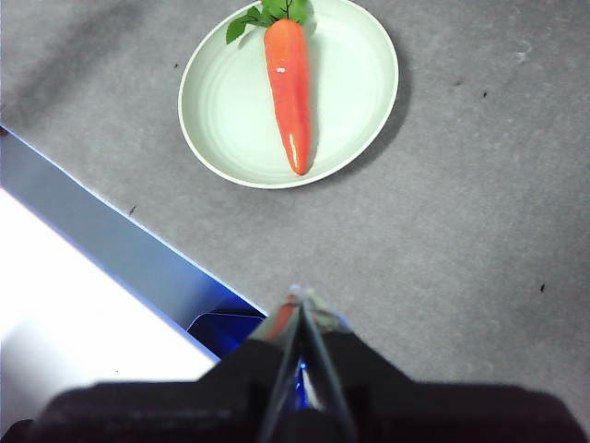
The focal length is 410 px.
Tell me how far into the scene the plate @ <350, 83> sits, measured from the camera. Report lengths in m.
Approx. 0.380 meters

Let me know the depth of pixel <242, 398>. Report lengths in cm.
Approx. 5.5 centimeters

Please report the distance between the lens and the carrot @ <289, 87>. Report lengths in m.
Approx. 0.359 meters

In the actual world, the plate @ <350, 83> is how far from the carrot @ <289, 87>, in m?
Approx. 0.060 meters

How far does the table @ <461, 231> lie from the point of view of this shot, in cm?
Approx. 32.3 centimeters

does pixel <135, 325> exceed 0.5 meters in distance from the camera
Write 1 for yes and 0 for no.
0

